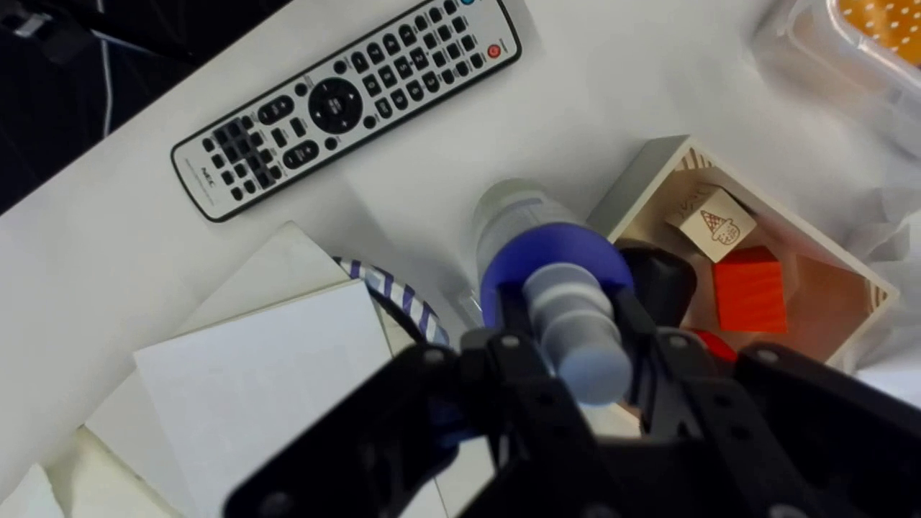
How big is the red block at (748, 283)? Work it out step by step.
True size ≈ 4.8 cm
Edges: (745, 248), (753, 331)
Size in the image = sqrt((753 - 745)^2 + (331 - 248)^2) = 83 px
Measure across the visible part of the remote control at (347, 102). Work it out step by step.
True size ≈ 4.8 cm
Edges: (324, 60), (368, 140)
Size in the image = sqrt((368 - 324)^2 + (140 - 60)^2) = 91 px
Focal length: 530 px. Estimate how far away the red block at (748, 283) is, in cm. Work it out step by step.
Distance = focal length * true size / size in the image = 530 * 4.8 / 83 = 30.7 cm
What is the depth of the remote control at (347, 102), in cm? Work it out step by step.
Distance = focal length * true size / size in the image = 530 * 4.8 / 91 = 28.0 cm
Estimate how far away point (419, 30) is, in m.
0.29
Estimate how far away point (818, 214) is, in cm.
32.1
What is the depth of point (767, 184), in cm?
31.8
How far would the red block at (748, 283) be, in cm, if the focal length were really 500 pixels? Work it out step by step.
Distance = focal length * true size / size in the image = 500 * 4.8 / 83 = 28.9 cm
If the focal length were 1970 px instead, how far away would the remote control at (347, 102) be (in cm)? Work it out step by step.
Distance = focal length * true size / size in the image = 1970 * 4.8 / 91 = 103.9 cm
